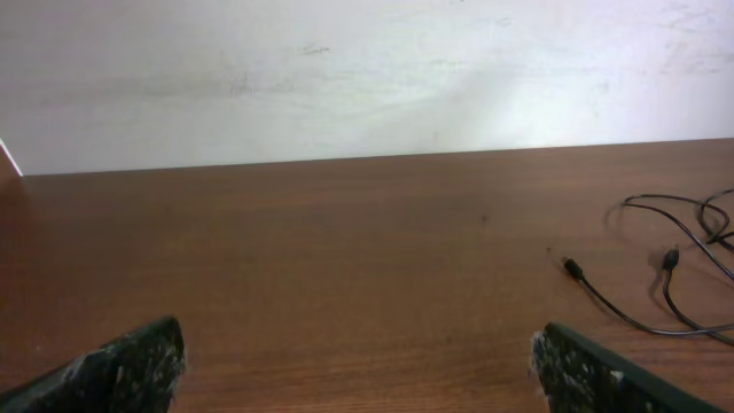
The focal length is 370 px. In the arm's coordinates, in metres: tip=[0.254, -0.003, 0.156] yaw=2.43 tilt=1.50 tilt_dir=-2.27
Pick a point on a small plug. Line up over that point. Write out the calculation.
Small plug: at (571, 267)
Where the gripper would land: below the picture
Offset right in the picture ~ 0.187 m
Offset up in the picture ~ 0.217 m
Picture right, in the arm's axes = (cos(yaw), sin(yaw)) = (cos(2.43), sin(2.43)) = (-0.757, 0.653)
Picture up, in the arm's axes = (-sin(yaw), cos(yaw)) = (-0.653, -0.757)
Move = offset right * picture right + offset up * picture up = 0.187 * (-0.757, 0.653) + 0.217 * (-0.653, -0.757) = (-0.283, -0.042) m
Target = tip + move = (0.254, -0.003) + (-0.283, -0.042) = (-0.029, -0.045) m
Distance to move = sqrt((-0.283)**2 + (-0.042)**2) = 0.286 m
Lined up before the move (within 0.02 m)? 0.286 >= 0.02, so no
